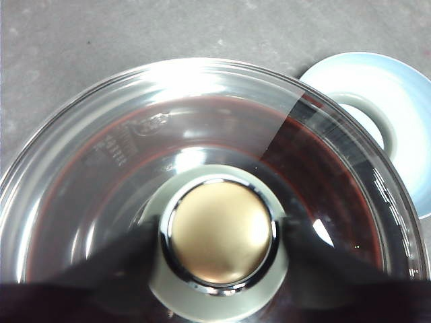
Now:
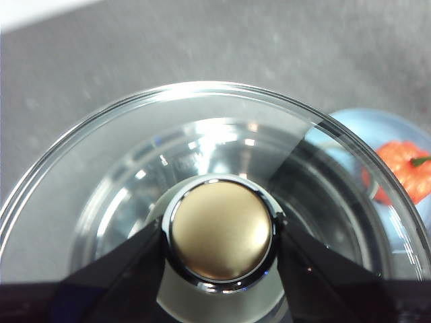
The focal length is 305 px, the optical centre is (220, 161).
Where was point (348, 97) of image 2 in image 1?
[343, 37]
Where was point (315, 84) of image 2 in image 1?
[305, 19]
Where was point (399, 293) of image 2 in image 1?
on the gripper
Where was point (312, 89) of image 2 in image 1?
[301, 25]
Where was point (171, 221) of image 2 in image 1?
moved
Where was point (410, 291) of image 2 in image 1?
on the gripper
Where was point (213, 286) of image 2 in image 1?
moved
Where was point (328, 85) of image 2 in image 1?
[320, 21]
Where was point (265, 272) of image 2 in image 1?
moved
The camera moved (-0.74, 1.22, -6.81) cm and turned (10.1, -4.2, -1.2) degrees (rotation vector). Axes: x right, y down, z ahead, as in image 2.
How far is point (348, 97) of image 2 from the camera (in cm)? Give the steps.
Match in image 1: (343, 37)
Lens distortion: small
With the camera's turn undone = (343, 37) rotated by (-10.1, 4.2, 1.2) degrees = (364, 96)
Shift in x = 364 − 348 = 16 px
Pixels from centre = 364 − 220 = 144 px
Depth = (focal length × move right − pixels from centre × move ahead) ÷ shift = (305 × (-0.74) − 144 × (-6.81)) ÷ 16 = (-225.7 − (-980.64)) ÷ 16 = 754.94 ÷ 16 = 47.2 cm
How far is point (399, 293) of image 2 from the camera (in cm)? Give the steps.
Match in image 1: it moves with the camera, so can't triangulate
Depth by eye ≈ 5.5 cm
